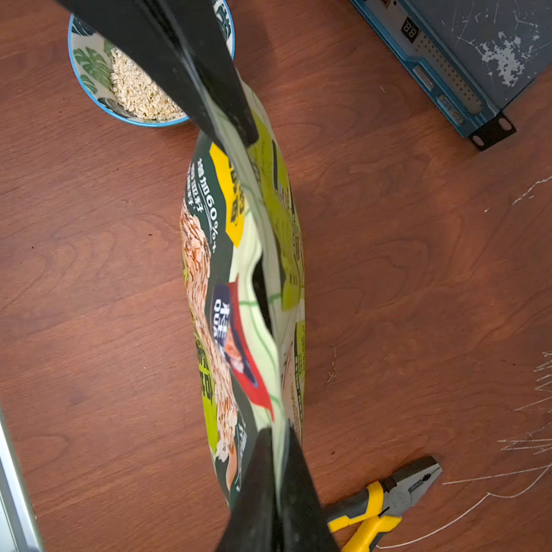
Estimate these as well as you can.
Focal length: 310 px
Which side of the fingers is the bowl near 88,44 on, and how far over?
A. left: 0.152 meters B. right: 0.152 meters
A.

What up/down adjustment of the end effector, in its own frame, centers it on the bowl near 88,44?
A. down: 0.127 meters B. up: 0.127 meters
B.

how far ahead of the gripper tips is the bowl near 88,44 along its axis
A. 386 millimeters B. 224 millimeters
B.

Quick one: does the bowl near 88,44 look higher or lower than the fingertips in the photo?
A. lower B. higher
B.

